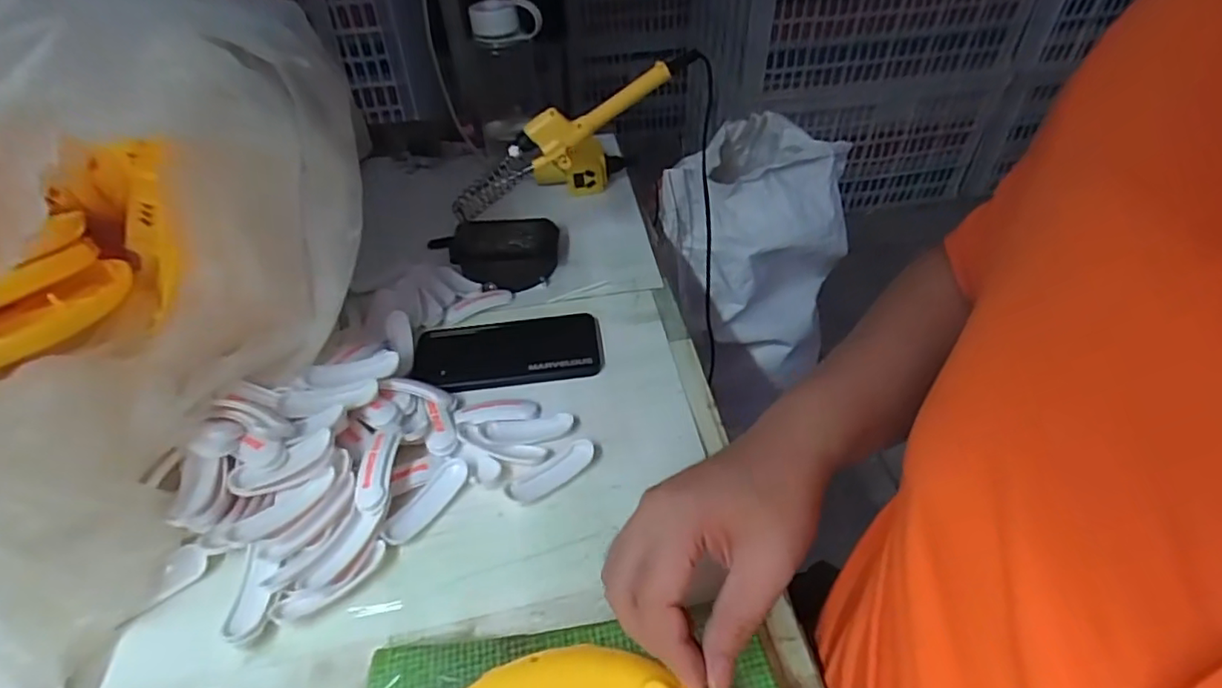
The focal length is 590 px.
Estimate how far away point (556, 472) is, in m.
0.425
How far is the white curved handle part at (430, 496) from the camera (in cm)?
41.2
